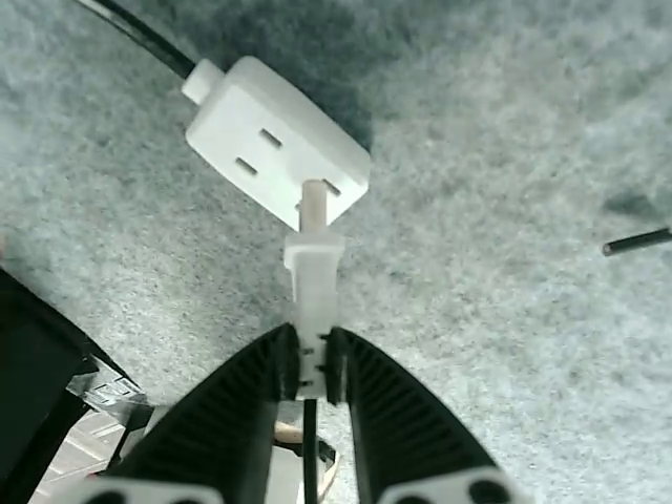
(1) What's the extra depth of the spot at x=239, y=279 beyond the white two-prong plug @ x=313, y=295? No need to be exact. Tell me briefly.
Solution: Depth difference is 63 mm.
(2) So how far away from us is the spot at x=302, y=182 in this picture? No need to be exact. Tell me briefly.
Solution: The depth is 139 mm.
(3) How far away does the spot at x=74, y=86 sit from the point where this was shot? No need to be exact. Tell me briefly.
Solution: Its depth is about 144 mm.
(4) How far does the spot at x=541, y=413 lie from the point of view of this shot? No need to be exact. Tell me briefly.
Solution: Approximately 223 mm.
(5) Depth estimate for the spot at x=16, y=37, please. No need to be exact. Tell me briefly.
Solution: The depth is 136 mm.
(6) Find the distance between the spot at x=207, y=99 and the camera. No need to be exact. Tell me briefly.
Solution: Somewhere near 130 mm.
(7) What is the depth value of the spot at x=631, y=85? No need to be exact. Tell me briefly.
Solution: Somewhere near 128 mm.
